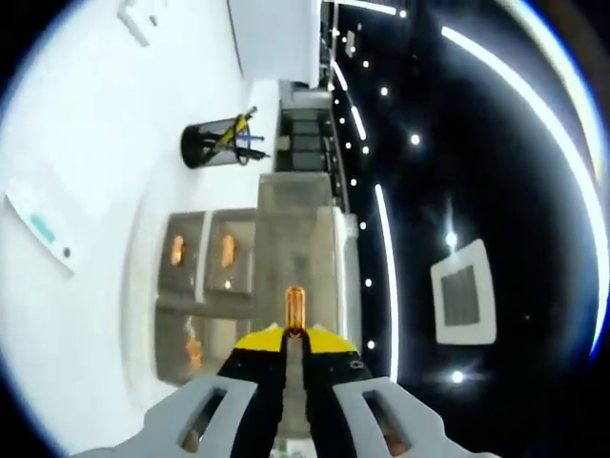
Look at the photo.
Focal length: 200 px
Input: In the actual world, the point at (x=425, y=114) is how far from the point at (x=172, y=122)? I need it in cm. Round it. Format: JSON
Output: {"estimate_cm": 341}
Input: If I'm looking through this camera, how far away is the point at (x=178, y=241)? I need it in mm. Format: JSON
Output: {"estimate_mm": 216}
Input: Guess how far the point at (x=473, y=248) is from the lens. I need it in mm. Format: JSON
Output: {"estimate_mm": 1326}
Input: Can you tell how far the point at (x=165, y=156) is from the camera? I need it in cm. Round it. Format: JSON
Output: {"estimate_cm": 22}
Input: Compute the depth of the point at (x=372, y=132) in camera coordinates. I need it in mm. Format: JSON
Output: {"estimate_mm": 4132}
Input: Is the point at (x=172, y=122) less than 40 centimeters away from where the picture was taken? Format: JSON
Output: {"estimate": true}
